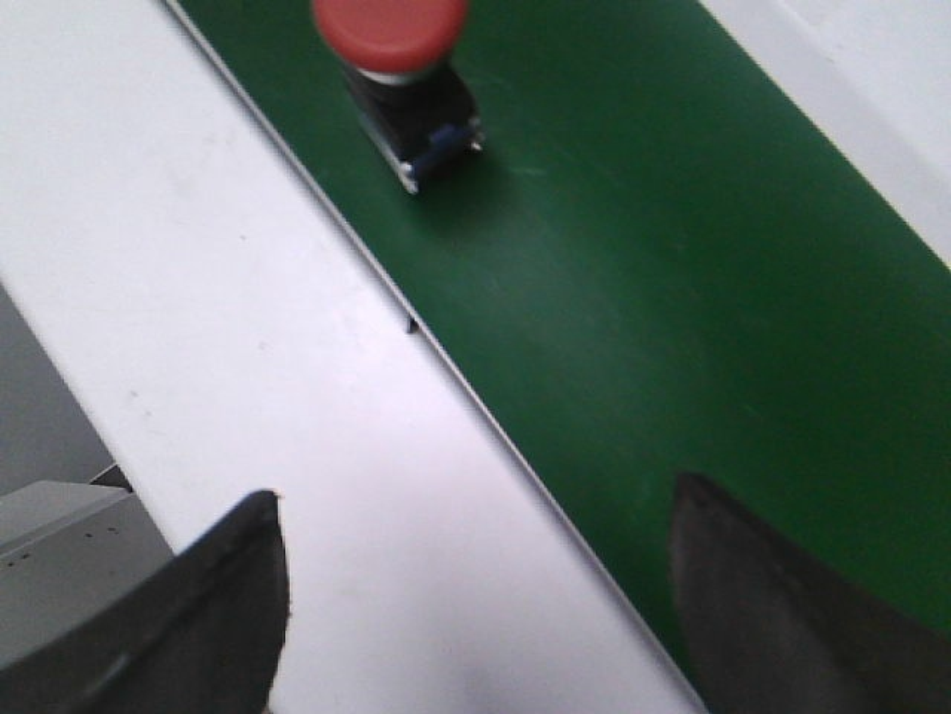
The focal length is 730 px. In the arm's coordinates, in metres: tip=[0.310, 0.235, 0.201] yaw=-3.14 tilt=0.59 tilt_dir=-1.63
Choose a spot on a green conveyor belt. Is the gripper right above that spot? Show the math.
Green conveyor belt: pixel (664, 281)
Going straight down, the gripper lands at: (468, 522)
Offset right in the image ≈ 0.064 m
Offset up in the image ≈ 0.078 m
Image right, in the arm's axes = (cos(yaw), sin(yaw)) = (cos(-3.14), sin(-3.14)) = (-1.000, -0.002)
Image up, in the arm's axes = (-sin(yaw), cos(yaw)) = (0.002, -1.000)
Move = offset right · image right + offset up · image up = 0.064 · (-1.000, -0.002) + 0.078 · (0.002, -1.000) = (-0.064, -0.078) m
New position = tip + move = (0.310, 0.235) + (-0.064, -0.078) = (0.246, 0.157) m
Distance to move = √((-0.064)² + (-0.078)²) = 0.101 m
Lined up (within 0.02 m)? 0.101 ≥ 0.02, so no
